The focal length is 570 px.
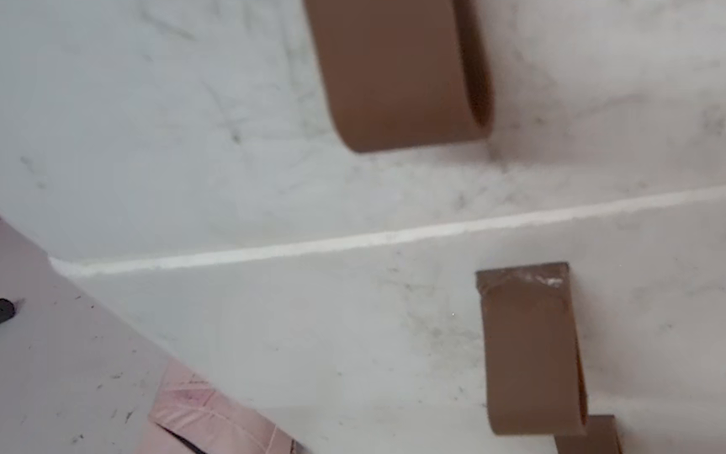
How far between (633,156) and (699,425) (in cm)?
11.0

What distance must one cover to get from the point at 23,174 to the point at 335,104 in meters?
0.09

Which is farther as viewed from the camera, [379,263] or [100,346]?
[100,346]

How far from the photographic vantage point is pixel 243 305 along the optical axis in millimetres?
161

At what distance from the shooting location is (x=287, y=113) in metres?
0.11

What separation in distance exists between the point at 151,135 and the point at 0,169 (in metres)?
0.04

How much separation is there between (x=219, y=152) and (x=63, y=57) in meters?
0.03

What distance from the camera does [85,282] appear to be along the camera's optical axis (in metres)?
0.17

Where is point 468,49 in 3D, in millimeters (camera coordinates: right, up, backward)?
(16, 24, -82)

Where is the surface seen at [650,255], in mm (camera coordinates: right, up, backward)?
(59, -5, -105)

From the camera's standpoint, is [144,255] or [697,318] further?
[144,255]

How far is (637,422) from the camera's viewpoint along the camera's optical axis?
0.527ft

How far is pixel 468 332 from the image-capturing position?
0.469 ft

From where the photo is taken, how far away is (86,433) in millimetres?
373

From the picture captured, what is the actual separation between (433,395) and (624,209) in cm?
9.8

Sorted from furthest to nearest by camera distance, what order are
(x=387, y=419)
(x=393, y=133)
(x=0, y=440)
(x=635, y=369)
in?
(x=0, y=440) > (x=387, y=419) > (x=635, y=369) > (x=393, y=133)

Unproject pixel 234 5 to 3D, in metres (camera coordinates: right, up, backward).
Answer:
(-0.018, 0.031, -0.095)

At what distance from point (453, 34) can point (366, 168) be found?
1.69 inches

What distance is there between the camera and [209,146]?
120 millimetres

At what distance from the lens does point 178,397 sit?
28.9 centimetres

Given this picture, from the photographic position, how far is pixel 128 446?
1.147 ft

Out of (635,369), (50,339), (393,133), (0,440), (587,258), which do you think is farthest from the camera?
(50,339)

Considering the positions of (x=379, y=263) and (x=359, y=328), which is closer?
(x=379, y=263)
